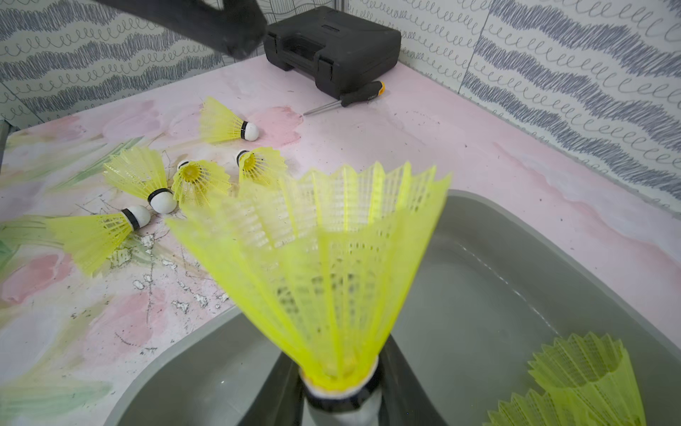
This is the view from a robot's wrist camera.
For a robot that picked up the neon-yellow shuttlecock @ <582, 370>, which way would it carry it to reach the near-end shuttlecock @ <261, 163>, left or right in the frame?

left

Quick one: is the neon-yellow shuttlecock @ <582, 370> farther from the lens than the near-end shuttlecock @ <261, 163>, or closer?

closer

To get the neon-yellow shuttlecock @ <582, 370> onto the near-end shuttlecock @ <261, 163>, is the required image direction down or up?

up

